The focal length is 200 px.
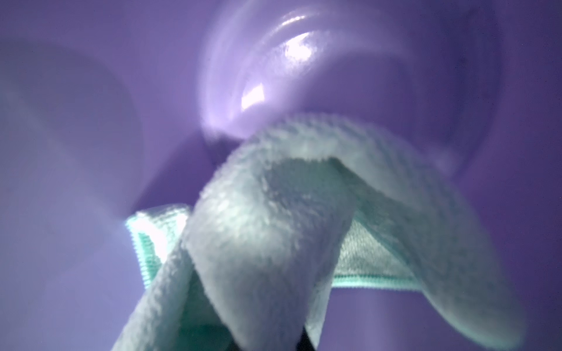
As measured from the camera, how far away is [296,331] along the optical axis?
68 millimetres

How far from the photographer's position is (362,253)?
122 mm

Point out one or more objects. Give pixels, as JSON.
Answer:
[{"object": "cloth", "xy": [274, 213]}]
